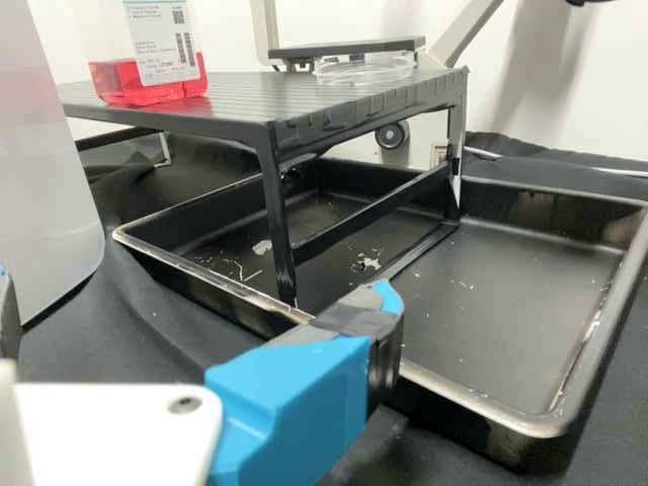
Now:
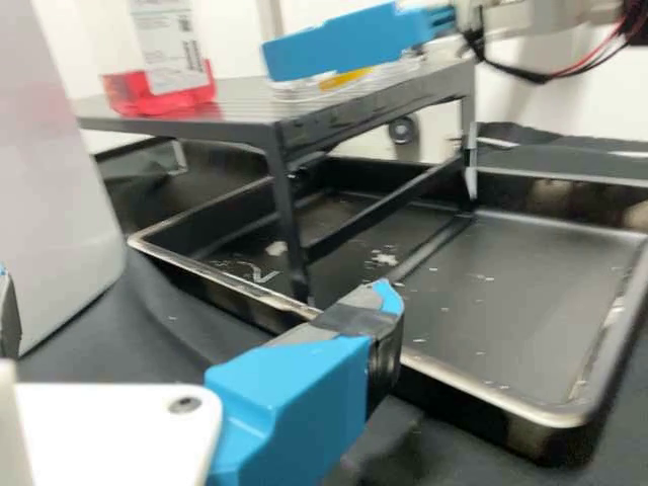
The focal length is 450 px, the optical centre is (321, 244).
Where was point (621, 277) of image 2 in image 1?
[599, 291]
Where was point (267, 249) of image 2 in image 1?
[254, 248]
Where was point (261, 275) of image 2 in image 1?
[246, 274]
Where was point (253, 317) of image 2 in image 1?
[237, 316]
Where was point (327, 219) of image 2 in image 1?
[313, 220]
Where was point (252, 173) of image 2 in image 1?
[239, 170]
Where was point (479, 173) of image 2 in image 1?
[465, 182]
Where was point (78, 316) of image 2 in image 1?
[54, 308]
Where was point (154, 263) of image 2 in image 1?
[136, 257]
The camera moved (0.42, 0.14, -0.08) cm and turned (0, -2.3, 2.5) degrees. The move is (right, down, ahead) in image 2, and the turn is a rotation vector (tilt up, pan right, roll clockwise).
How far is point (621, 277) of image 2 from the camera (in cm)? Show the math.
Same point in image 1: (599, 291)
Lens distortion: too large to triangulate
Estimated depth: about 32.7 cm
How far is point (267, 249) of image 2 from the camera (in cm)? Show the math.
Same point in image 1: (254, 248)
Lens distortion: small
Without the rotation = (254, 248) rotated by (0, 2.3, -2.5) degrees = (273, 250)
Parallax in x = 273 - 267 = 6 px, too small to triangulate
Estimated depth: about 45.7 cm
